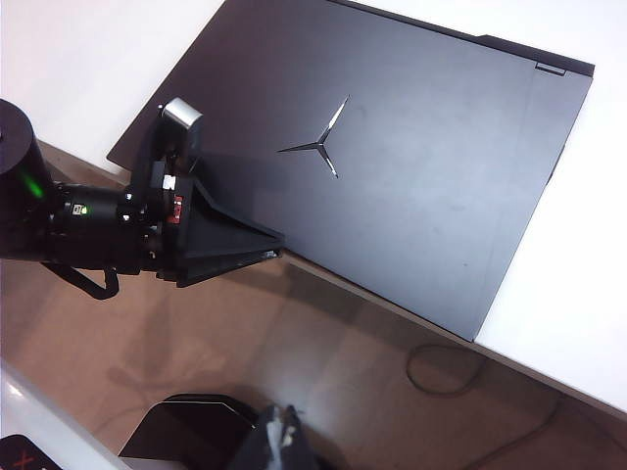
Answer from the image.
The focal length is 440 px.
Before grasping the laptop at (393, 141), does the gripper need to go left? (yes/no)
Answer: no
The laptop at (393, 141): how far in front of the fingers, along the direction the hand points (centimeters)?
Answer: 30.6 centimeters
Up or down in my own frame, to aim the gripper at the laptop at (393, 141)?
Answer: down
